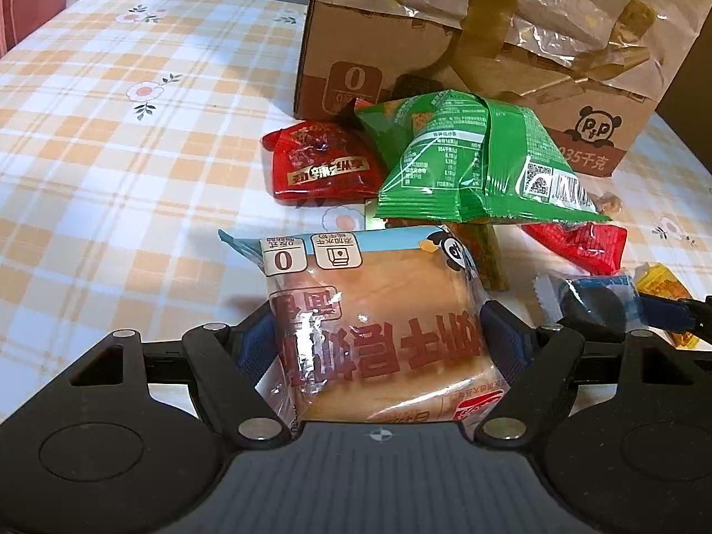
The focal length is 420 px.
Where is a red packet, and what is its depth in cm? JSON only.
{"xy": [327, 161], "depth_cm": 25.1}
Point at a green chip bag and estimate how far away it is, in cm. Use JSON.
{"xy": [463, 159], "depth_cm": 19.5}
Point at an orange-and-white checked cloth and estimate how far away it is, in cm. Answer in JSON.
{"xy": [102, 154], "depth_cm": 22.1}
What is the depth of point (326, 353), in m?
0.12
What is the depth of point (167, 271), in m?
0.18
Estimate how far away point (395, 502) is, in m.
0.04
